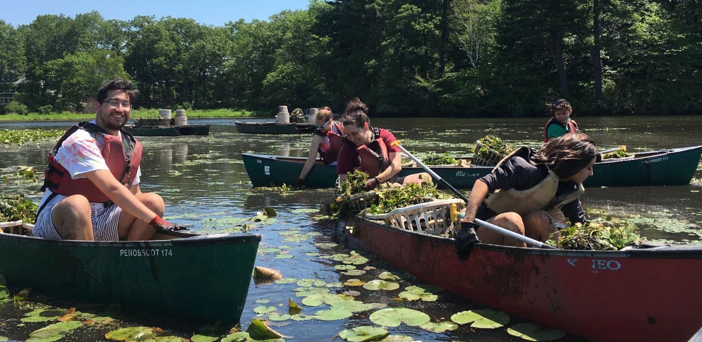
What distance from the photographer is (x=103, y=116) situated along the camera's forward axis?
4962mm

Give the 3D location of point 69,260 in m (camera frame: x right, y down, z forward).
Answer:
(-2.32, 0.74, 5.20)

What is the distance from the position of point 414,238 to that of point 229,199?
622 centimetres

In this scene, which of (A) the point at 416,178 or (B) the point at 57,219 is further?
(A) the point at 416,178

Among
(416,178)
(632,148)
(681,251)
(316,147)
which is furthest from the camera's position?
(632,148)

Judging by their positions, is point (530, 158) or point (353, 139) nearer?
point (530, 158)

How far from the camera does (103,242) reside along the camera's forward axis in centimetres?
486

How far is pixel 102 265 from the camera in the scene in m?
5.03

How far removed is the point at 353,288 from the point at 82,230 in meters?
2.42

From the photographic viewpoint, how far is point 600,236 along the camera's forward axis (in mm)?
4293

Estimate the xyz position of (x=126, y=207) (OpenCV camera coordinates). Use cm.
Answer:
(-164, 26, 461)

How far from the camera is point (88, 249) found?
196 inches

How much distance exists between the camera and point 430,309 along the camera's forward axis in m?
5.27

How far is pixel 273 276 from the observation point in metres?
6.18

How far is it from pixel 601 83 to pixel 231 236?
41.0 meters

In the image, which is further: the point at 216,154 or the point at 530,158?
the point at 216,154

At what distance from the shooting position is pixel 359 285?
5.99m

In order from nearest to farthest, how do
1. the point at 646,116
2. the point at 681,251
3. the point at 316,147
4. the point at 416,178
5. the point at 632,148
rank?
the point at 681,251 < the point at 416,178 < the point at 316,147 < the point at 632,148 < the point at 646,116

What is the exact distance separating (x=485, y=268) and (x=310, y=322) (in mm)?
1449

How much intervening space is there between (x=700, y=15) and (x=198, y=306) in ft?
157

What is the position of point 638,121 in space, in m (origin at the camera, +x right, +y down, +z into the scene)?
(15.43, -2.68, 33.90)

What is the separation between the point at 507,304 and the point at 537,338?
1.50 ft

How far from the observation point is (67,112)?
244 feet
